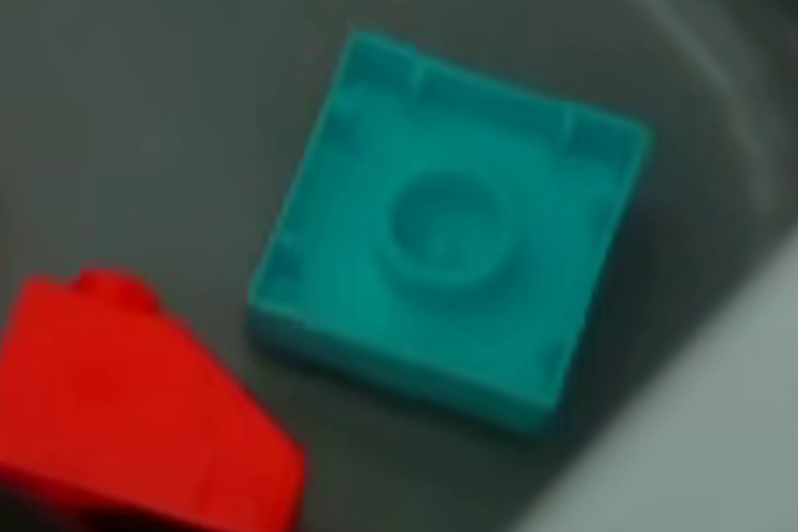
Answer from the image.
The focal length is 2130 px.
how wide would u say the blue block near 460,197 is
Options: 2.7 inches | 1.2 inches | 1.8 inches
1.2 inches

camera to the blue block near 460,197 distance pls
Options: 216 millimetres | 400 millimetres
216 millimetres

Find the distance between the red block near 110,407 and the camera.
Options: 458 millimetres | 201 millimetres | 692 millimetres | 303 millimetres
201 millimetres

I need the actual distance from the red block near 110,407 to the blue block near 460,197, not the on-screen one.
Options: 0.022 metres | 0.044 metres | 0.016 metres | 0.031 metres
0.044 metres

